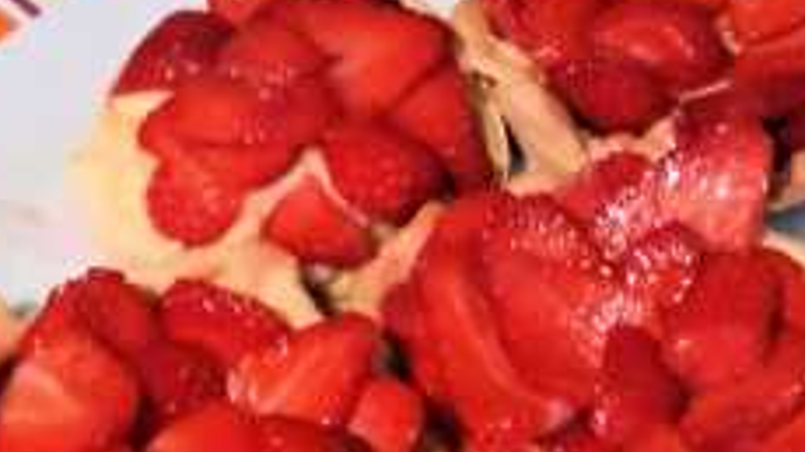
Find the distance between the red strawberry slice at (477, 352) and the camera. Round it. Tell me briefly.
Answer: Maybe 62 centimeters.
